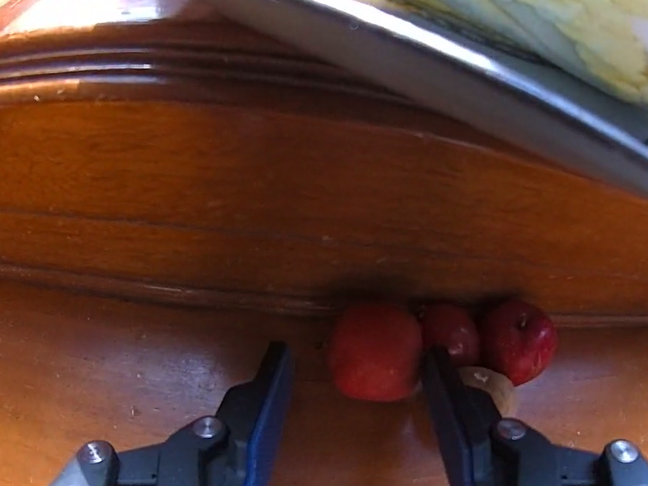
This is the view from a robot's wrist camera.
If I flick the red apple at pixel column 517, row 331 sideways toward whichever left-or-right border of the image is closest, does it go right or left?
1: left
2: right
2
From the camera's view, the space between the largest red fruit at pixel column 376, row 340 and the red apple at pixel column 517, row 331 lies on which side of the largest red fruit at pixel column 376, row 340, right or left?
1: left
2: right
2
